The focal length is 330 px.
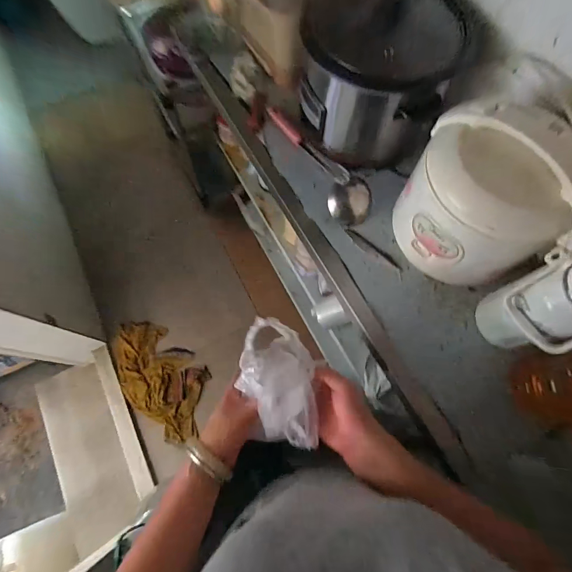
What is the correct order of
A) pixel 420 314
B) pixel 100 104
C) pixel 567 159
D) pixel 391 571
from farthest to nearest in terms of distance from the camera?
pixel 100 104, pixel 420 314, pixel 567 159, pixel 391 571

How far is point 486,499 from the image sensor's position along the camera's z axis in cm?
47.8

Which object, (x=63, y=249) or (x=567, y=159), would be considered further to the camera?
(x=63, y=249)

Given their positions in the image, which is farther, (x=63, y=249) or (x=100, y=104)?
(x=100, y=104)

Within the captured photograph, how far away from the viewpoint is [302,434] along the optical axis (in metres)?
0.402

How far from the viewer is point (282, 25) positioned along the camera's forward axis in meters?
0.672

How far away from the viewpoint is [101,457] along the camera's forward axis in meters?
1.332

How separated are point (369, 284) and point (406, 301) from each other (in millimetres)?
72

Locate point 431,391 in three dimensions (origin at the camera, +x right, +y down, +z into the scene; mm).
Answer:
(239, 173, 535)

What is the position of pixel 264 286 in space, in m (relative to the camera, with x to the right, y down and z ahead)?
(-0.094, 0.001, 1.392)

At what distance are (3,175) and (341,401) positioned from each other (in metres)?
1.603

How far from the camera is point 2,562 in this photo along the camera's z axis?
1.061 m

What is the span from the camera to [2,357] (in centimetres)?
132.4

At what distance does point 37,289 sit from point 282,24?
121.0 centimetres

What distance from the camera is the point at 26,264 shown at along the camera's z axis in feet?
4.042

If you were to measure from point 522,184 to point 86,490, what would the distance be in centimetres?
167.0

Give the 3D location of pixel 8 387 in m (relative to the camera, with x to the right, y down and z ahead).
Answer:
(-1.297, 0.473, 1.521)

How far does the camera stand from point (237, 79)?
0.760m

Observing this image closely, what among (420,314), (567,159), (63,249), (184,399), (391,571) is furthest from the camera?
(63,249)

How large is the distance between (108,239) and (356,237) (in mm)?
1203

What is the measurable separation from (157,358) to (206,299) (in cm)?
30.4

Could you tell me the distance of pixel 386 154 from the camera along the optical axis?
2.128ft

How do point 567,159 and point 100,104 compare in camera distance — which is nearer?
point 567,159
